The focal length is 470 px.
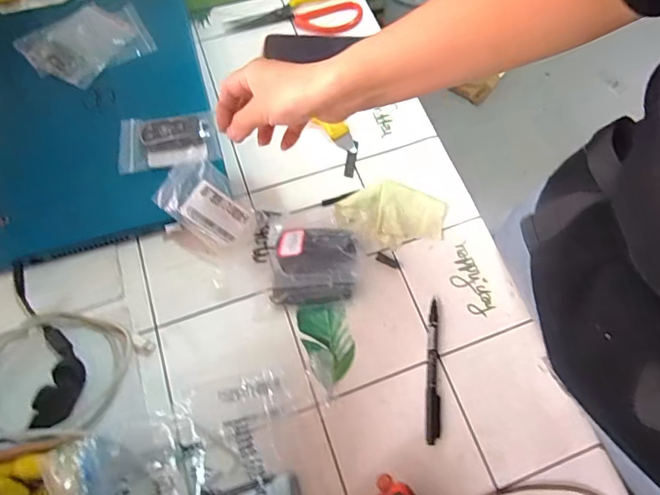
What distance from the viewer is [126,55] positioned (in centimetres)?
57.1

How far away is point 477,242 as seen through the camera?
0.478 m

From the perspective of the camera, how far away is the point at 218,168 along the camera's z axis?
489 mm

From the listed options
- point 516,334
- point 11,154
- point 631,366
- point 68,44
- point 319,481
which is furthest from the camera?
point 68,44

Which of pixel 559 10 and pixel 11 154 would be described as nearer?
pixel 559 10

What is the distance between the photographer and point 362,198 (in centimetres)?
49.7

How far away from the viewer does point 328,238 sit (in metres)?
0.465

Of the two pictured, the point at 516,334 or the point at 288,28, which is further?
the point at 288,28

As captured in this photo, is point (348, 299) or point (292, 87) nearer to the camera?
point (292, 87)

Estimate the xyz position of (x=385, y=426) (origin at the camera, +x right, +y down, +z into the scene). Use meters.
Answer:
(0.048, 0.156, 0.410)

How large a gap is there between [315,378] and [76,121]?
1.226 ft

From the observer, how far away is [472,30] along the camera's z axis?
0.308 metres

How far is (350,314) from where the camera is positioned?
1.494ft

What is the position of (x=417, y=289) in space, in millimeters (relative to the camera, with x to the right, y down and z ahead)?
(86, 42, 461)

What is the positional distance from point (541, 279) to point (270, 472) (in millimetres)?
262

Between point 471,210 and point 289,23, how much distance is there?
0.335 m

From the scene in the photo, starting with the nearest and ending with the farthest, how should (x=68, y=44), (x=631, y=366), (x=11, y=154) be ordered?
(x=631, y=366) < (x=11, y=154) < (x=68, y=44)

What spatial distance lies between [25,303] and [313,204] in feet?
0.919

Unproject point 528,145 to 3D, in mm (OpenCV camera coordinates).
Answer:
(249, -128, 575)

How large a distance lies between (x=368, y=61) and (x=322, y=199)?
0.194 m

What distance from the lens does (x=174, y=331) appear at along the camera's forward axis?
45.6cm

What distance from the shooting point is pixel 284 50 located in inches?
23.64

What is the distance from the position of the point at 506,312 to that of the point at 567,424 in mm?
110
